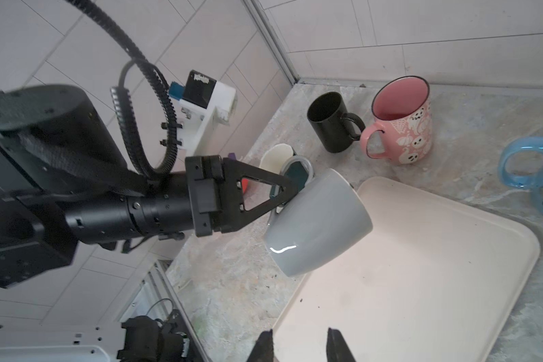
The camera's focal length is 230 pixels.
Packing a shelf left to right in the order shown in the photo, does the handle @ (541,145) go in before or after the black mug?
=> After.
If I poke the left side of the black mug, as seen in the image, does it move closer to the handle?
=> Yes.
